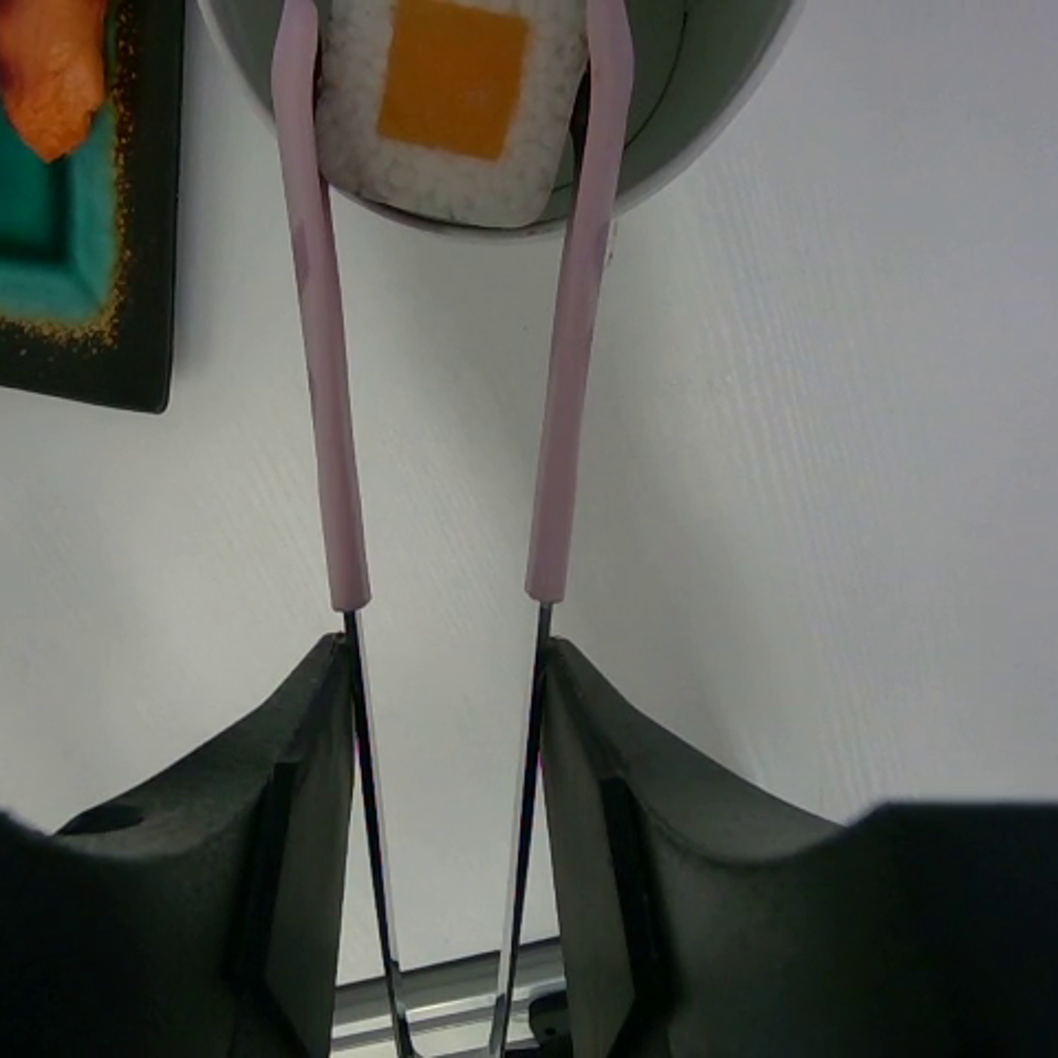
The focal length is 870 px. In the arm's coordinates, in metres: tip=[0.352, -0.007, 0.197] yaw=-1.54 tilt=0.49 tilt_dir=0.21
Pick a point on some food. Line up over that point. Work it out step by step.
Food: at (45, 38)
Spot straight below the gripper: (502, 402)
Error right in the image ≈ -0.136 m
Error up in the image ≈ 0.118 m
Image right, in the arm's axes = (cos(yaw), sin(yaw)) = (cos(-1.54), sin(-1.54)) = (0.031, -1.000)
Image up, in the arm's axes = (-sin(yaw), cos(yaw)) = (1.000, 0.031)
Move = error right * image right + error up * image up = -0.136 * (0.031, -1.000) + 0.118 * (1.000, 0.031) = (0.114, 0.140) m
Target = tip + move = (0.352, -0.007) + (0.114, 0.140) = (0.466, 0.133) m
Distance to move = sqrt(0.114^2 + 0.140^2) = 0.181 m
Lined up already (within 0.02 m)? 0.181 >= 0.02, so no
